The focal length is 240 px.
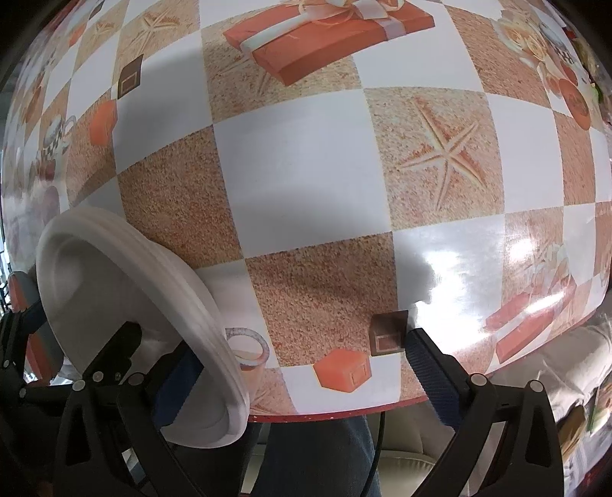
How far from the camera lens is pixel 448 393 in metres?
0.06

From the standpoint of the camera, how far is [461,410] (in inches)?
2.07

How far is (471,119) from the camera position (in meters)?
0.08

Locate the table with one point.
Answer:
(298, 153)

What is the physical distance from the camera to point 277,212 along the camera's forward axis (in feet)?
0.33

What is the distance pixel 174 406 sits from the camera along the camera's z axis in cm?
6.6

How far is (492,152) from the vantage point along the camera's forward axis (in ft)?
0.26

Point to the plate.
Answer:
(126,291)
